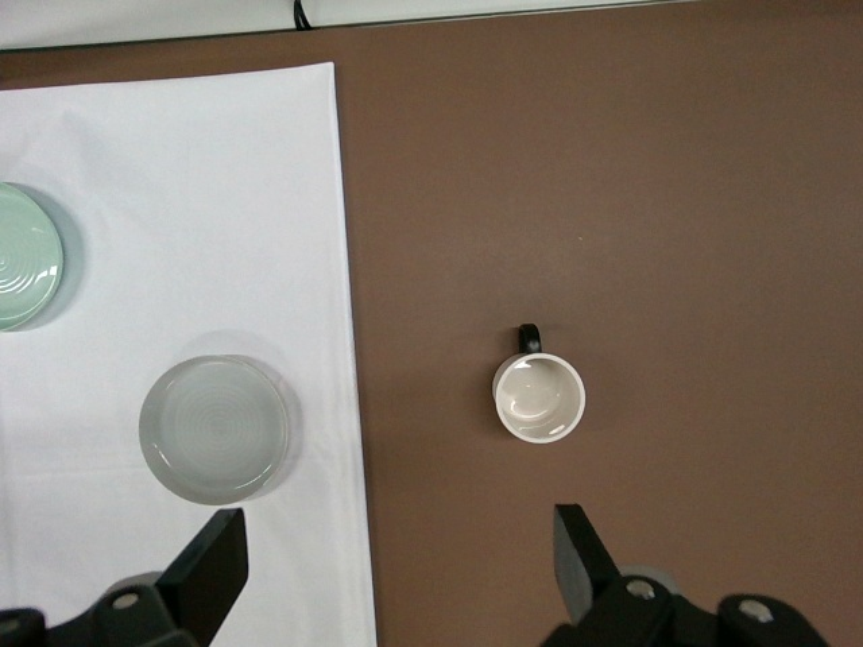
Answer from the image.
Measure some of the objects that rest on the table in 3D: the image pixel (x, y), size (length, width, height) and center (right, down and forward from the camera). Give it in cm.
- white mug: [540, 398]; [12.4, 10.1, 5.3]; [11.8, 7.9, 61.0] cm

